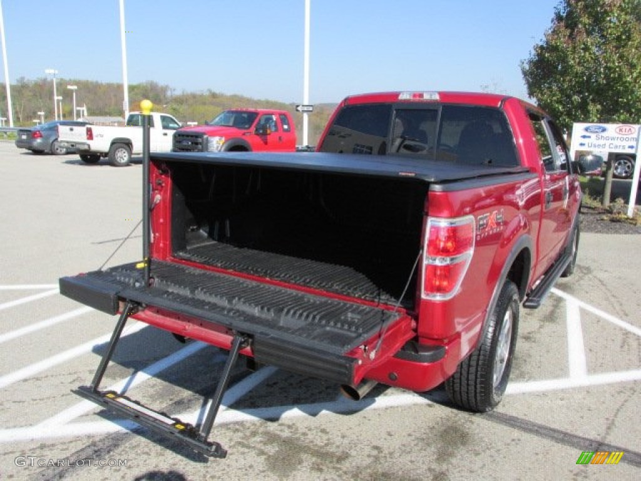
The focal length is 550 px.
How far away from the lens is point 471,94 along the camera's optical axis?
15.2 ft

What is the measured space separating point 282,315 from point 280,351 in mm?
364

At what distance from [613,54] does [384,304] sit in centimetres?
1130

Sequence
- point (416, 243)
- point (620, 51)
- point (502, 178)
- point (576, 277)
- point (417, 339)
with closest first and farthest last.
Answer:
point (417, 339)
point (502, 178)
point (416, 243)
point (576, 277)
point (620, 51)

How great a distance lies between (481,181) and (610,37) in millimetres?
11199

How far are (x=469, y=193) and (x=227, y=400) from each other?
2114 mm

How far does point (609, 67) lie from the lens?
11.7 m

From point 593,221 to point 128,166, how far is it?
52.3ft

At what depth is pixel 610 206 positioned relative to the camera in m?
12.3

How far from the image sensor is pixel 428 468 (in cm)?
297

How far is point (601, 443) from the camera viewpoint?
3.26m

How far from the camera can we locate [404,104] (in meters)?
4.88

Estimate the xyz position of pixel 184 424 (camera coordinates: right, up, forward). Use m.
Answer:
(-0.66, -0.89, 2.65)

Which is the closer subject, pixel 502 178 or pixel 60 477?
pixel 60 477

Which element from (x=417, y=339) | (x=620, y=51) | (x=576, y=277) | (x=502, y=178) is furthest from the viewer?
(x=620, y=51)

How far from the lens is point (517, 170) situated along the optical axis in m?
3.89

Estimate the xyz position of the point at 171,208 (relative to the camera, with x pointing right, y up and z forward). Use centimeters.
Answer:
(-104, 22, 381)

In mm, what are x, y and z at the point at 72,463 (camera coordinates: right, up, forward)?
(-1327, -1193, 2932)

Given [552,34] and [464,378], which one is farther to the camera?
[552,34]

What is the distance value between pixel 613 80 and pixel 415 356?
457 inches

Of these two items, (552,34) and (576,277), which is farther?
(552,34)

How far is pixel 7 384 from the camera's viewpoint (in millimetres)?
3791

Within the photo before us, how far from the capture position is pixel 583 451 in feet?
10.4
